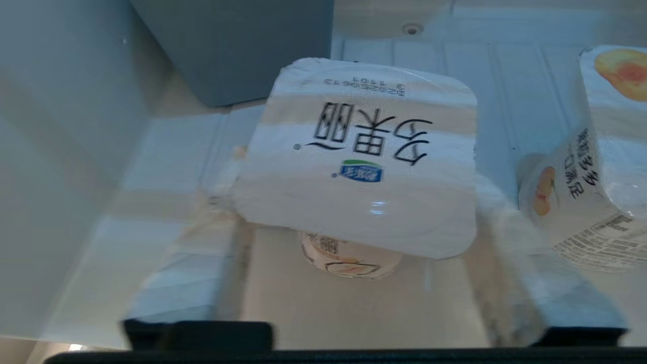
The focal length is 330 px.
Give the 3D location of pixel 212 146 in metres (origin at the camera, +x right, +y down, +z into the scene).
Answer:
(-0.061, -0.020, 0.178)

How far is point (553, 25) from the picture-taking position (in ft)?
0.67

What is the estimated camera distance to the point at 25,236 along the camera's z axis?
4.88 inches

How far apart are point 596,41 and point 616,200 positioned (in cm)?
16.4

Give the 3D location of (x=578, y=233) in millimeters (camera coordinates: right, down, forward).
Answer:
(88, 17, 113)

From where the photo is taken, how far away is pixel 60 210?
5.34 inches

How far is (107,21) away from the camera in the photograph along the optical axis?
14.2cm

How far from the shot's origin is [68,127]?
133mm

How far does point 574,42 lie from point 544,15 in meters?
0.03

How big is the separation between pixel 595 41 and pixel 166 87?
0.26 m

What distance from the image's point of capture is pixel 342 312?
13.4cm

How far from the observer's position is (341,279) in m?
0.14

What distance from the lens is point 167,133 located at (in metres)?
0.18

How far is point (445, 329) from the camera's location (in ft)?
0.42

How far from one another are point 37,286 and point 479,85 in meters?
0.23

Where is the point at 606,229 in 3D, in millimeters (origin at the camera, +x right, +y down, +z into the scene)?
(91, 15, 105)

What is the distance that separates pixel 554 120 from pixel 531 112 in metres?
0.01

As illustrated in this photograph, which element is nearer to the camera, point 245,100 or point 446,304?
point 446,304

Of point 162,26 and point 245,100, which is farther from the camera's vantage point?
point 245,100

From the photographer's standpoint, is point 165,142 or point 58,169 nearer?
point 58,169

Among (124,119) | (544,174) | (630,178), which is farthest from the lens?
(124,119)

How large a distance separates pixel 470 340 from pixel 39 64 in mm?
191

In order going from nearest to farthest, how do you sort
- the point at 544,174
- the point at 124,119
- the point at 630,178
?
the point at 630,178 → the point at 544,174 → the point at 124,119
